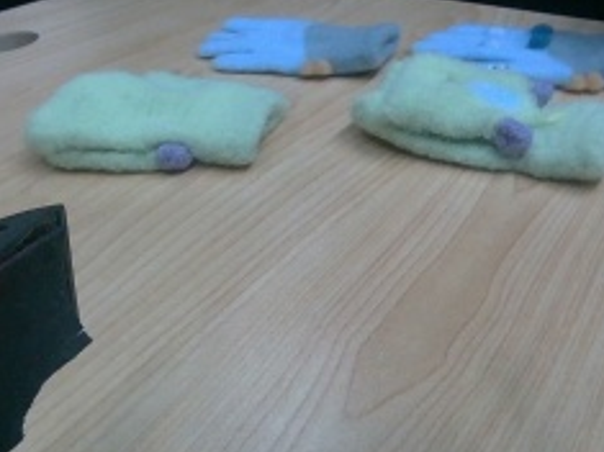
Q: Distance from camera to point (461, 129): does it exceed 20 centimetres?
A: yep
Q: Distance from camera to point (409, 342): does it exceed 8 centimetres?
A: yep
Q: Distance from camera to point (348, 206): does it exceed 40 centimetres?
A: nope
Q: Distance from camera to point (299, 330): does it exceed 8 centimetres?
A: yep
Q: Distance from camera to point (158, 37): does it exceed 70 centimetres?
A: nope
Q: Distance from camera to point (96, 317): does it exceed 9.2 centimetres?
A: yep
